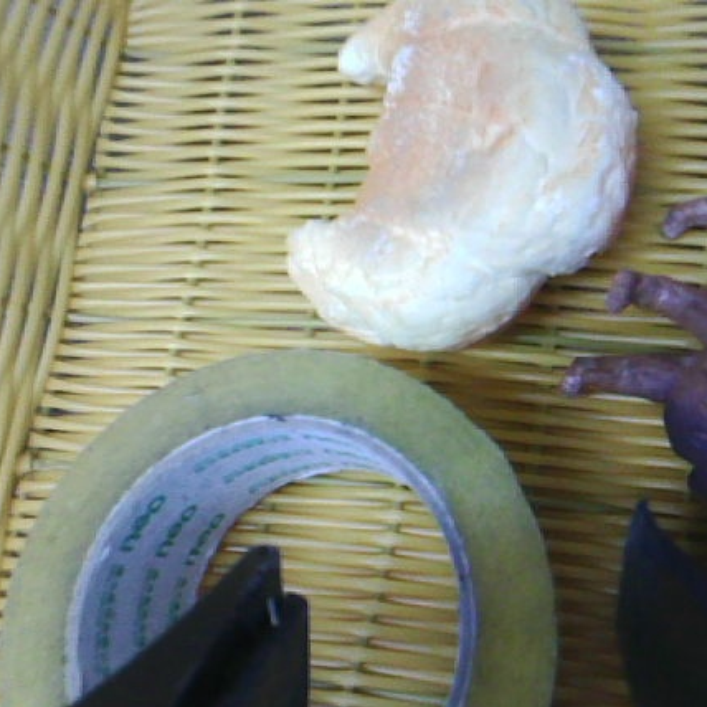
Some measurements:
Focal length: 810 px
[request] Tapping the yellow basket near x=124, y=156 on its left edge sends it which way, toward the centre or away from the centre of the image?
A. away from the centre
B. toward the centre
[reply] B
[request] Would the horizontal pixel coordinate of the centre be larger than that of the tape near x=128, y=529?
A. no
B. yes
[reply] B
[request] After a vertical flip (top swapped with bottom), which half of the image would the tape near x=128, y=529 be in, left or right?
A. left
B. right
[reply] A
